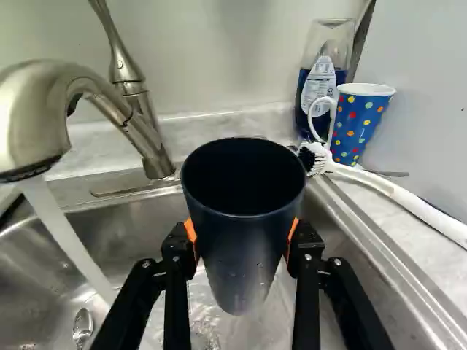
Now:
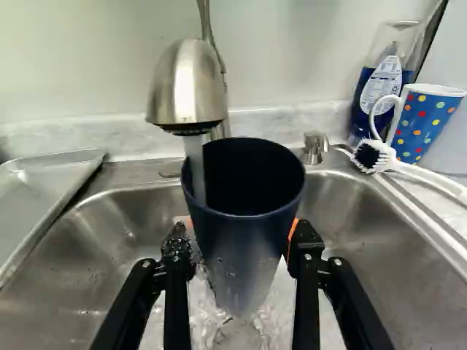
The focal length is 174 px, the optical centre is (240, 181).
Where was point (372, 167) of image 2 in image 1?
[311, 170]
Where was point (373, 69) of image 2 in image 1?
[309, 70]
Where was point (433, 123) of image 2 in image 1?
[365, 123]
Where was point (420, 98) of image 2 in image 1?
[349, 99]
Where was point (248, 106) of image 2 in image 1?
[190, 111]
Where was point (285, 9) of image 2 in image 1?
[212, 9]
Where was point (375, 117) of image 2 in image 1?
[314, 118]
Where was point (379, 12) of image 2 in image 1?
[312, 10]
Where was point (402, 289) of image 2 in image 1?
hidden
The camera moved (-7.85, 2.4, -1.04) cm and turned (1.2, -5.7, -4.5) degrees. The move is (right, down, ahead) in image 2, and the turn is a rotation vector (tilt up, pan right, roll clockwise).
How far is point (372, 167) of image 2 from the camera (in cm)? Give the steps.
Match in image 1: (311, 170)
Lens distortion: small
Corrected for the turn = (311, 170) rotated by (-1.2, 5.7, 4.5) degrees = (333, 180)
Disparity in x = 333 - 372 = -39 px
Pixels from centre = 333 - 240 = 93 px
Depth = (focal length * move right - pixels from centre * move ahead) / disparity = (174 * (-7.85) - 93 * (-1.04)) / (-39) = (-1365.9 - (-96.72)) / (-39) = -1269.18 / (-39) = 32.5 cm
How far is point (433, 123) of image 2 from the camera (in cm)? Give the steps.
Match in image 1: (365, 123)
Lens distortion: too large to triangulate
Depth ~ 28.2 cm
